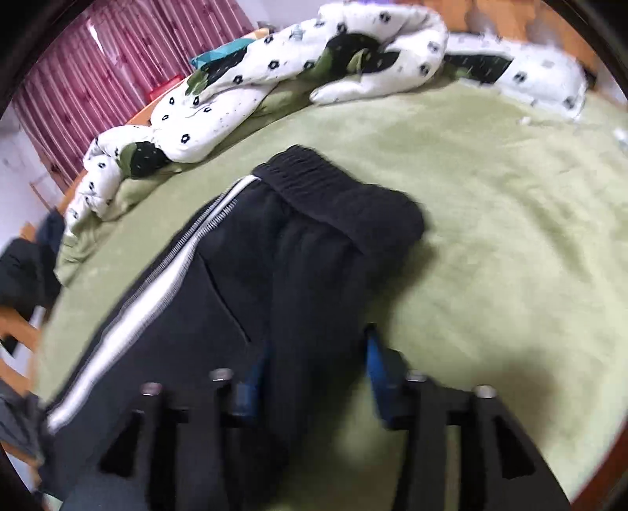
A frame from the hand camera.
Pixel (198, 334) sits 0.15 m from the camera.
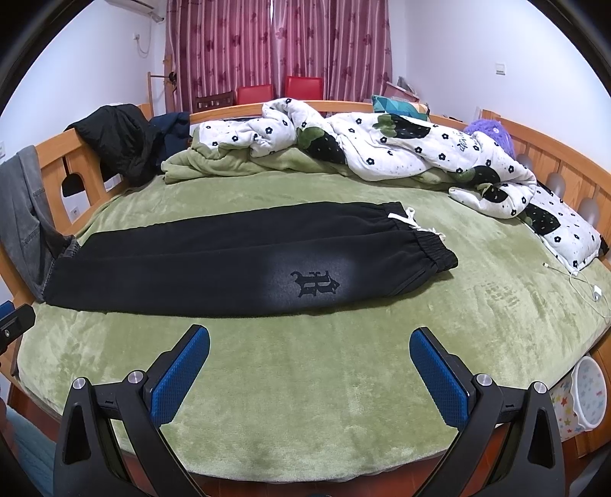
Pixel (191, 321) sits 0.32 m from the camera.
